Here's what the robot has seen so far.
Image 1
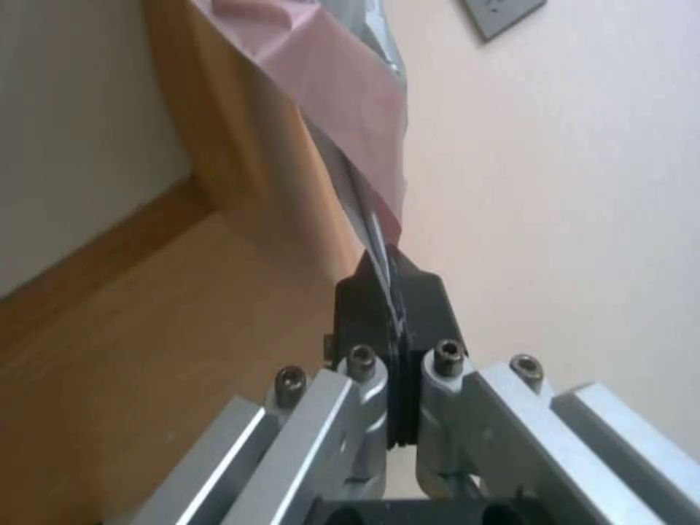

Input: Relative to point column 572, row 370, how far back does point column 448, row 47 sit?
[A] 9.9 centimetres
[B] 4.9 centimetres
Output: A
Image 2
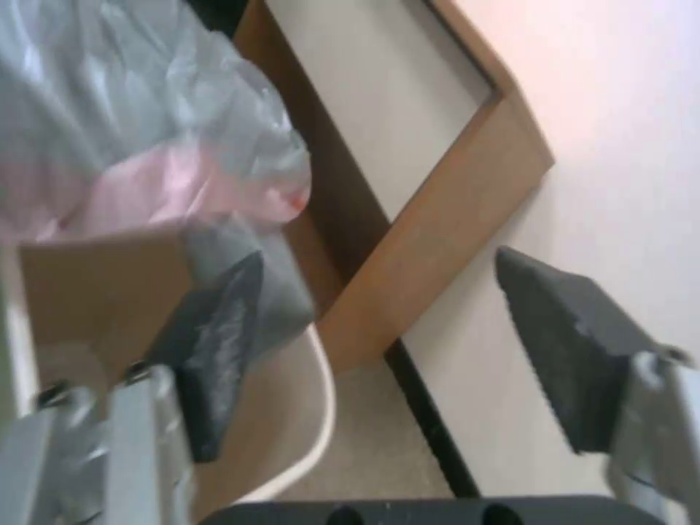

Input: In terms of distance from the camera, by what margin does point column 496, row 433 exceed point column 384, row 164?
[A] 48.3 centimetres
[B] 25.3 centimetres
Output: B
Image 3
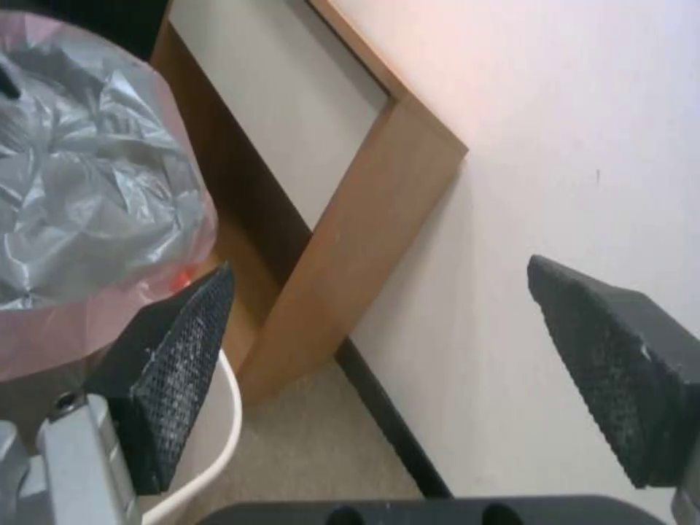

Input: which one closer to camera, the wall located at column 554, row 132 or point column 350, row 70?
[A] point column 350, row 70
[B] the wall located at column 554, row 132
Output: A
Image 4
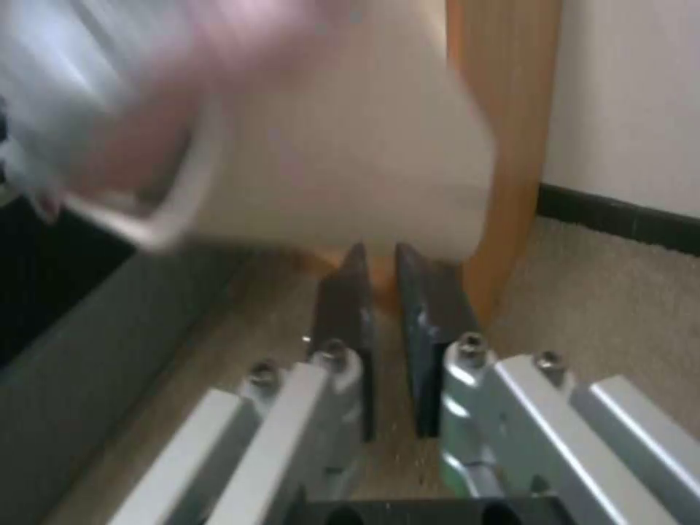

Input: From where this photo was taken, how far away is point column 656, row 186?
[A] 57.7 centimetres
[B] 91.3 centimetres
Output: A
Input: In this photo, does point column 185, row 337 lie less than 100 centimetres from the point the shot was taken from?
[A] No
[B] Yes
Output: B
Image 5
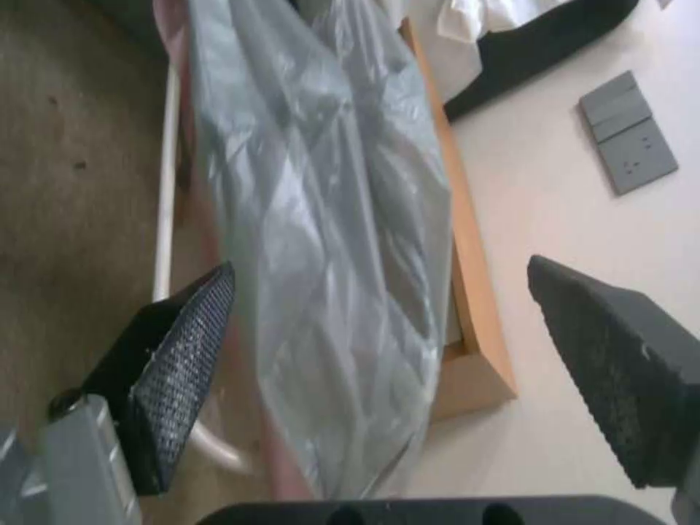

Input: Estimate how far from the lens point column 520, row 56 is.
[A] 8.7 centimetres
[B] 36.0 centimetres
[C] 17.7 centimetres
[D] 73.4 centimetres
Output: D
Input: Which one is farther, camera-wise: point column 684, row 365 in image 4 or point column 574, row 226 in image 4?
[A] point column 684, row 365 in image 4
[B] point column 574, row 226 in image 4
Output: B
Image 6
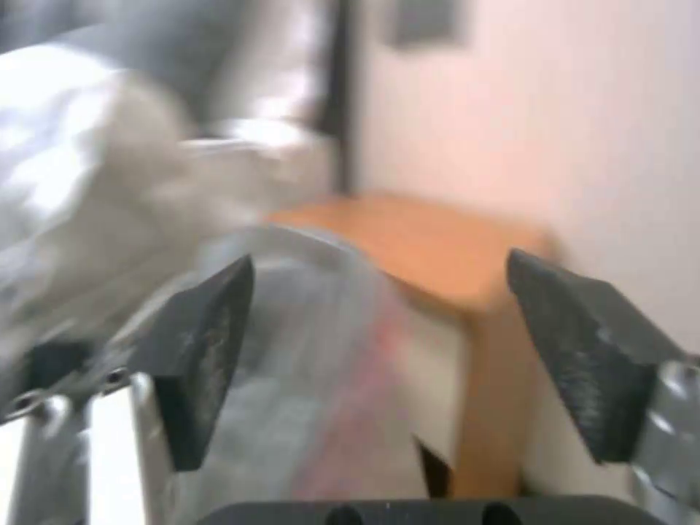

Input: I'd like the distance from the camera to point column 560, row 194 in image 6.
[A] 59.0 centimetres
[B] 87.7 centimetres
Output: A
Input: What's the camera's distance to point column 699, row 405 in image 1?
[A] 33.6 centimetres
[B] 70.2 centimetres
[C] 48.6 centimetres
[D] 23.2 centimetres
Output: A
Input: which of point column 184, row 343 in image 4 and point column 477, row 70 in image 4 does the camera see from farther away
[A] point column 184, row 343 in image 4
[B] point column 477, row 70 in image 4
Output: A
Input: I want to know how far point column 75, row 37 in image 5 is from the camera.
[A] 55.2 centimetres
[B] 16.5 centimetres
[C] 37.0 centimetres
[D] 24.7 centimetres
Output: A
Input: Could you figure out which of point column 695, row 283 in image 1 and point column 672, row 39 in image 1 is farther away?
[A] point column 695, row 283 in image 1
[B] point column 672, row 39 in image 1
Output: B
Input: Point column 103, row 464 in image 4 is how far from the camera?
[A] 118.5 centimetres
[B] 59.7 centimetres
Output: B
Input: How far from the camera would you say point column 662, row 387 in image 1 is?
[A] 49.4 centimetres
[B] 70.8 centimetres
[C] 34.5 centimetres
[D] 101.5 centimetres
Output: C
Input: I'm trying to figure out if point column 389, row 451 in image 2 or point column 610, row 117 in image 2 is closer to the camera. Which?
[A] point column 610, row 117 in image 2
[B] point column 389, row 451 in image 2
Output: A
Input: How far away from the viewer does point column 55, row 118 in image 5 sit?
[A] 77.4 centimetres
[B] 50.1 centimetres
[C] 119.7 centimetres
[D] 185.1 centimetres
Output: B
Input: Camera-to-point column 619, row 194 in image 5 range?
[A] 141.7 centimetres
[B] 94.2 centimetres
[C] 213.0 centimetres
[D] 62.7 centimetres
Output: D
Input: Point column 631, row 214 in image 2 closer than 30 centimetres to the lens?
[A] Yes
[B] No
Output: B
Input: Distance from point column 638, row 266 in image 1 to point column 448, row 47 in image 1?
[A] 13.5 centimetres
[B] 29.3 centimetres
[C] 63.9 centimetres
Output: B
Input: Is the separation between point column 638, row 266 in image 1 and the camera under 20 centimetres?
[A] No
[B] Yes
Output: A
